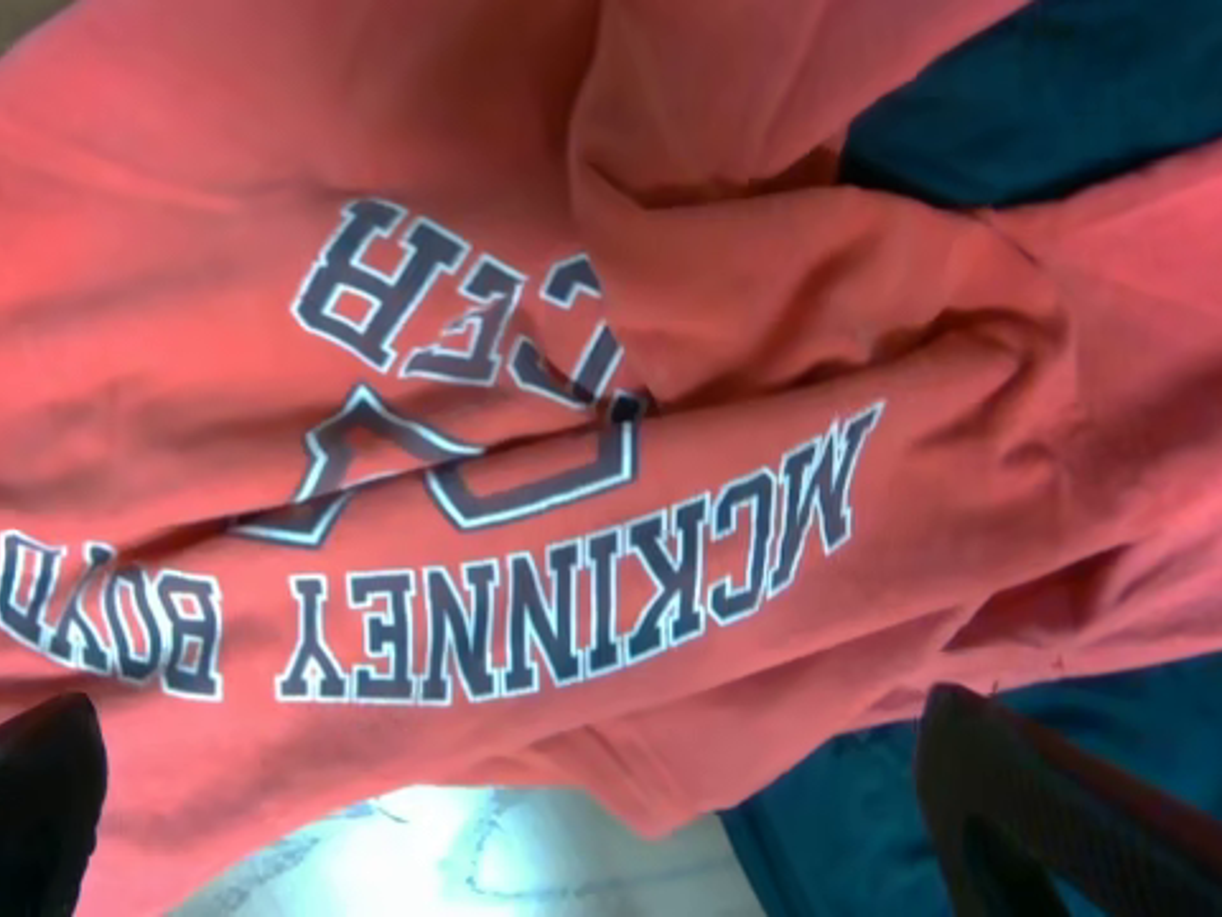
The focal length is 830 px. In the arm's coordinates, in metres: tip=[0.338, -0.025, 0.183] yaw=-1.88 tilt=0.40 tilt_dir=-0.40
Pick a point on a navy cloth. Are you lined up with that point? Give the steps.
Navy cloth: at (1101, 85)
Where the gripper would land: (483, 546)
Offset right in the image ≈ 0.185 m
Offset up in the image ≈ 0.142 m
Image right, in the arm's axes = (cos(yaw), sin(yaw)) = (cos(-1.88), sin(-1.88)) = (-0.304, -0.953)
Image up, in the arm's axes = (-sin(yaw), cos(yaw)) = (0.953, -0.304)
Move = offset right × image right + offset up × image up = 0.185 × (-0.304, -0.953) + 0.142 × (0.953, -0.304) = (0.079, -0.219) m
Target = tip + move = (0.338, -0.025) + (0.079, -0.219) = (0.417, -0.244) m
Distance to move = √(0.079² + (-0.219)²) = 0.233 m
Lined up (within 0.02 m)? 0.233 ≥ 0.02, so no
